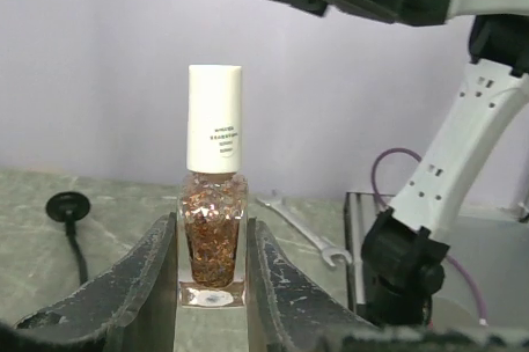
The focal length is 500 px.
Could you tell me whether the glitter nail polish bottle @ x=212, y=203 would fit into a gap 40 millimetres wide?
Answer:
Yes
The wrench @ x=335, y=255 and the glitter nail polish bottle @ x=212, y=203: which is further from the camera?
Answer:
The wrench
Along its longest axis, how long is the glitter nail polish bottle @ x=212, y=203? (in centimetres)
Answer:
6.2 centimetres
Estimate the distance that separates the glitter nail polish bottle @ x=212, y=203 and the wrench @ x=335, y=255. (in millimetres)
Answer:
630 millimetres
